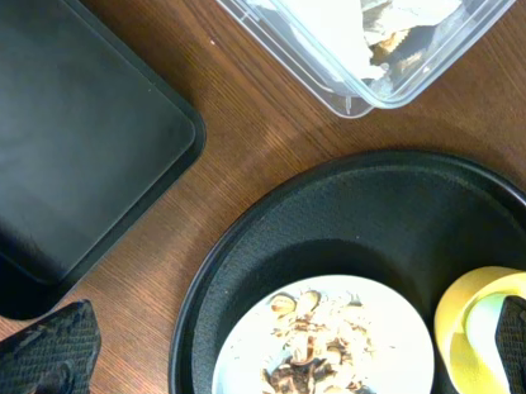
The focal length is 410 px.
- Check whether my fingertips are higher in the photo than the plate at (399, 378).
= yes
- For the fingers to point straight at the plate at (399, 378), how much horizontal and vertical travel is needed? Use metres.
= 0.087 to the right; 0.250 down
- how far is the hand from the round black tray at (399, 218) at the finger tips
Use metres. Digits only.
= 0.265
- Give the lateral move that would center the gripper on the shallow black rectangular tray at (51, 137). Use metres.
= 0.179 to the left
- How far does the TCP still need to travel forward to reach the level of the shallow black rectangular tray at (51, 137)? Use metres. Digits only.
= 0.203
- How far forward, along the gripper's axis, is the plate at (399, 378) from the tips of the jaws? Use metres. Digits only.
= 0.177
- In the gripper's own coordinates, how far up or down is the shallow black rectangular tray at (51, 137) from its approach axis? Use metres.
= 0.032 down
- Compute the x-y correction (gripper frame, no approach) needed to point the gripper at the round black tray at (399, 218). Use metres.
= 0.082 to the right; 0.113 down
